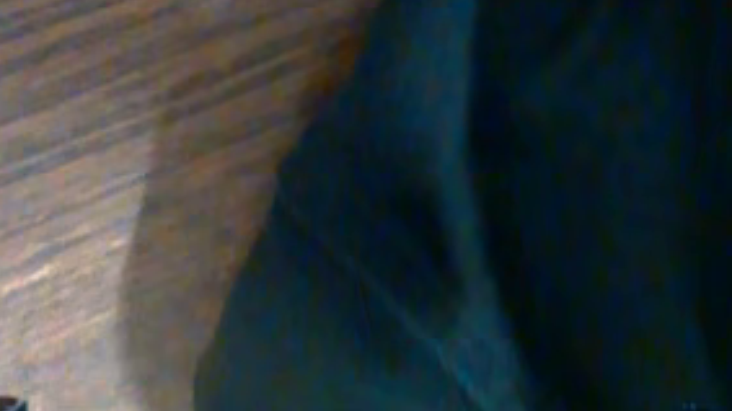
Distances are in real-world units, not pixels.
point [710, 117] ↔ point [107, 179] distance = 0.08 metres
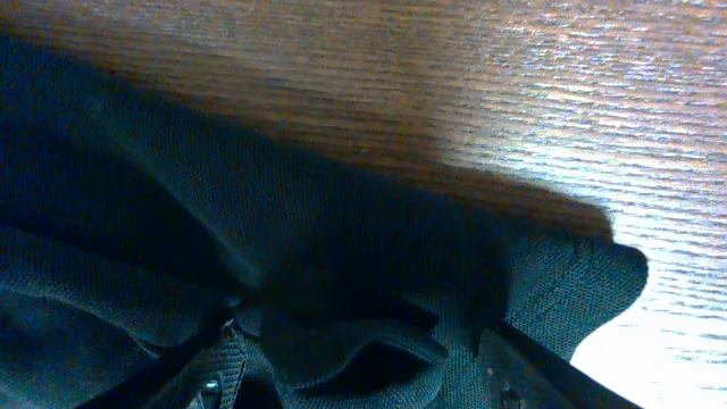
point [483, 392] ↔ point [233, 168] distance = 0.09 metres
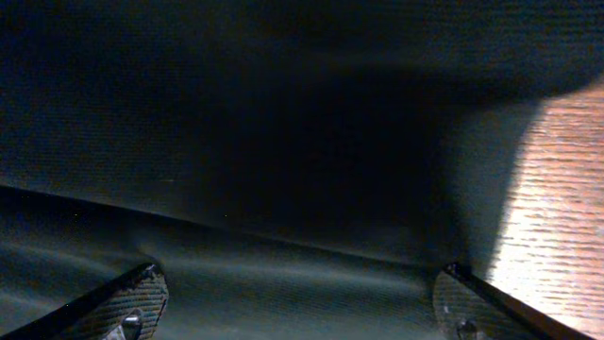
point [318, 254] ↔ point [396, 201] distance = 0.03 metres
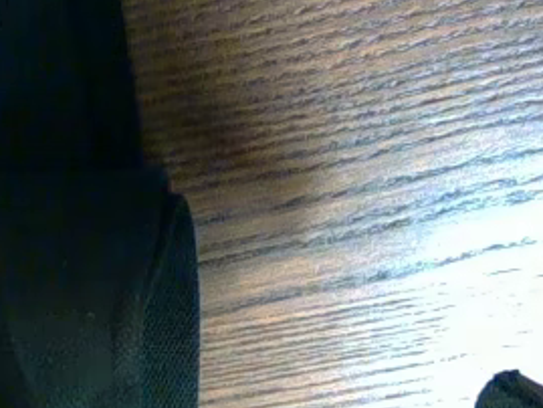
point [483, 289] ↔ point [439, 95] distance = 0.04 metres
